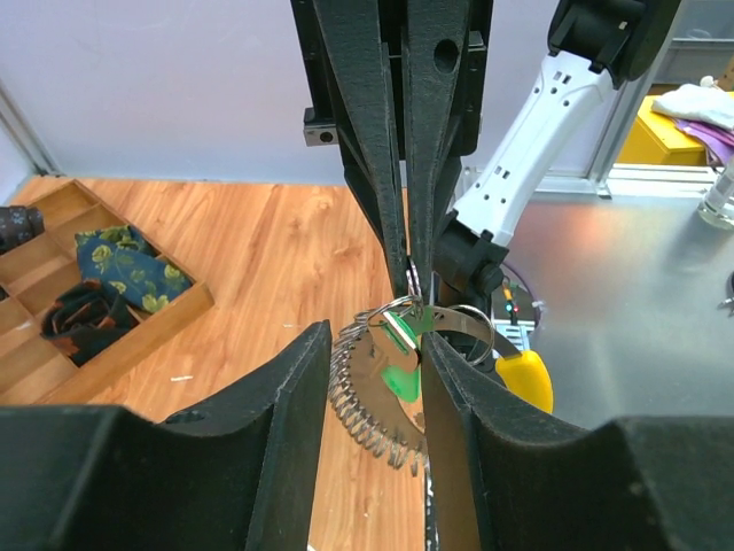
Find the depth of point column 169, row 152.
81.5 cm.

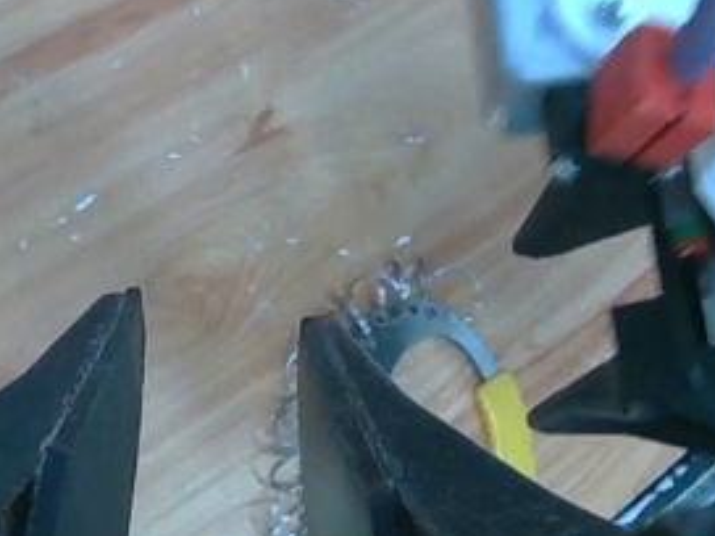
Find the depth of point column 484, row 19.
20.6 cm.

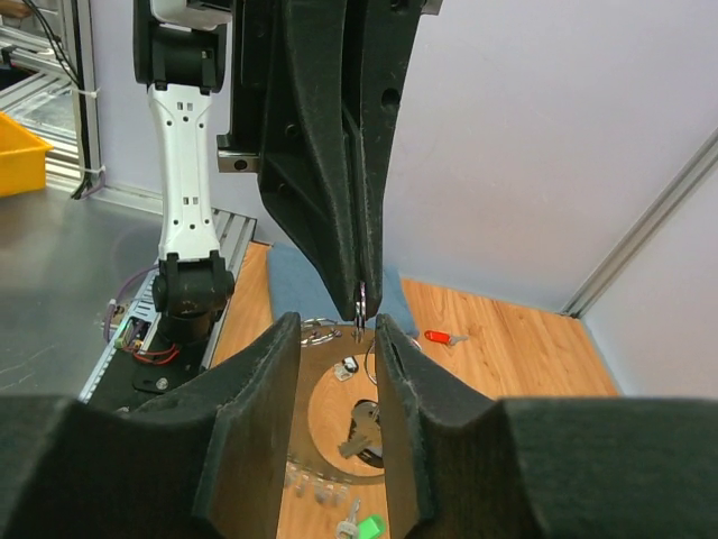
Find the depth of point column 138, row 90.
69.1 cm.

